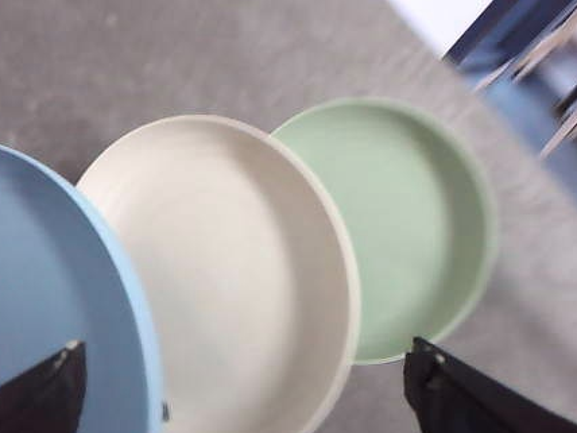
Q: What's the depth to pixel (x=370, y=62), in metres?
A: 0.876 metres.
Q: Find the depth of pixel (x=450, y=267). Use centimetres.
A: 44.1 centimetres.
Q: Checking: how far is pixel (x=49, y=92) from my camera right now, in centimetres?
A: 52.9 centimetres.
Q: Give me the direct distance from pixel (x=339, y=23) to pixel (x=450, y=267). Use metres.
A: 0.561 metres.
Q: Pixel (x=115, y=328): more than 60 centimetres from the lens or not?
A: No.
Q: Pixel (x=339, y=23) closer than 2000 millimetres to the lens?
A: Yes.
